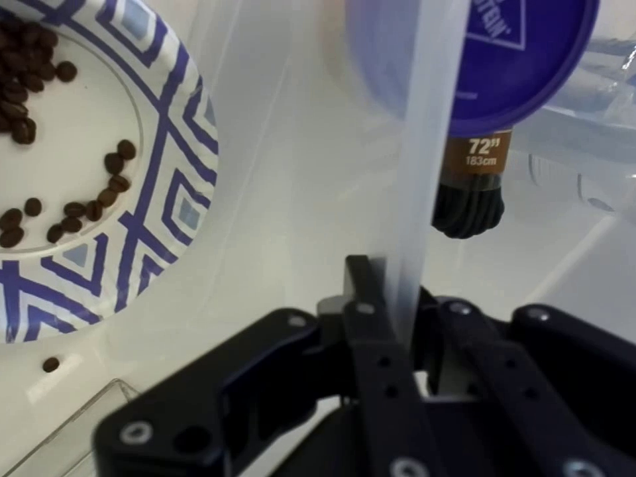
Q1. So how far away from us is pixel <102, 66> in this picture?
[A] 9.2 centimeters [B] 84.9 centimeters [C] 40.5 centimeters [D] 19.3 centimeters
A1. [D]

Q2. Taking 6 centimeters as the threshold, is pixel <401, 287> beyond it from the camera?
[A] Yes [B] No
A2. [A]

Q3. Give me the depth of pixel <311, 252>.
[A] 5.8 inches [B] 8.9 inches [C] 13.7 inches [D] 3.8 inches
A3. [C]

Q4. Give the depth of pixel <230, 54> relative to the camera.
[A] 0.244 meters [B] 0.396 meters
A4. [A]

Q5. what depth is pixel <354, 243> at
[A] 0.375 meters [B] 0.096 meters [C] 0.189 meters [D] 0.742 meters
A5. [A]

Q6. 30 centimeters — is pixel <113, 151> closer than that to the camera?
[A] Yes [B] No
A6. [A]

